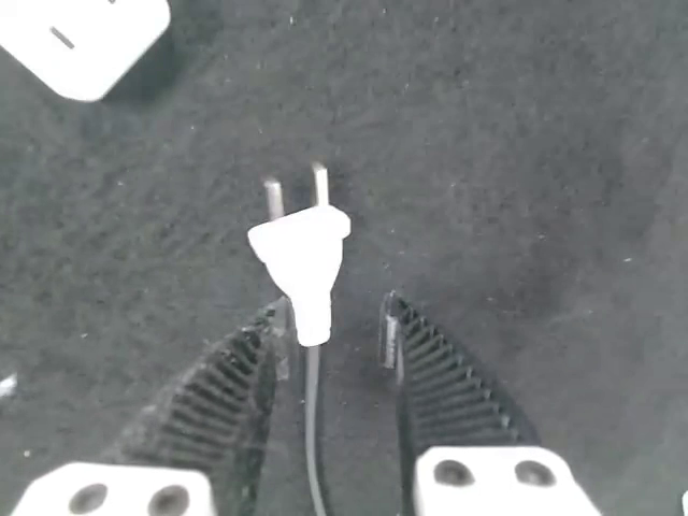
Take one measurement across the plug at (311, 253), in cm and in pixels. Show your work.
True size ≈ 2.2 cm
Endpoints: (270, 273), (343, 239)
Size in the image = sqrt((343 - 270)^2 + (273 - 239)^2) = 81 px
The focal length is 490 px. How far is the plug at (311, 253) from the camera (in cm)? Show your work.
Distance from the camera = focal length * true size / size in the image = 490 * 2.2 / 81 = 13.3 cm
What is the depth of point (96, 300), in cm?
12.9
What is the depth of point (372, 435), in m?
0.157
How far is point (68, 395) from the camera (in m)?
0.135
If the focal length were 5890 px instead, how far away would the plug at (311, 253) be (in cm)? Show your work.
Distance from the camera = focal length * true size / size in the image = 5890 * 2.2 / 81 = 160.0 cm
